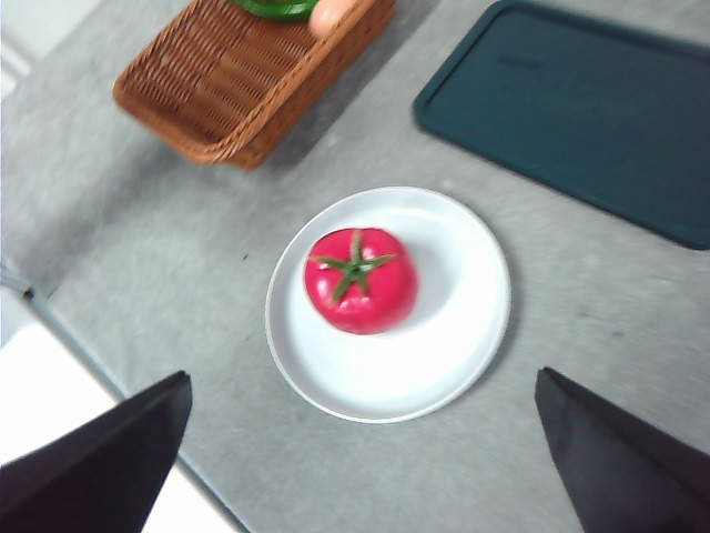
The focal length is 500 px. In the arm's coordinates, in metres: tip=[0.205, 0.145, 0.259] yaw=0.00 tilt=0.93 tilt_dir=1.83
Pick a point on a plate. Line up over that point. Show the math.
Plate: pixel (444, 355)
Going straight down, the gripper lands at: (483, 485)
Offset right in the image: about -0.017 m
Offset up in the image: about 0.083 m
Image right, in the arm's axes = (cos(yaw), sin(yaw)) = (cos(0.00), sin(0.00)) = (1.000, 0.000)
Image up, in the arm's axes = (-sin(yaw), cos(yaw)) = (0.000, 1.000)
Move = offset right * image right + offset up * image up = -0.017 * (1.000, 0.000) + 0.083 * (0.000, 1.000) = (-0.017, 0.083) m
Target = tip + move = (0.205, 0.145) + (-0.017, 0.083) = (0.188, 0.228) m
Length of the move = sqrt((-0.017)^2 + 0.083^2) = 0.085 m
Lined up before the move (within 0.02 m)? 0.085 >= 0.02, so no
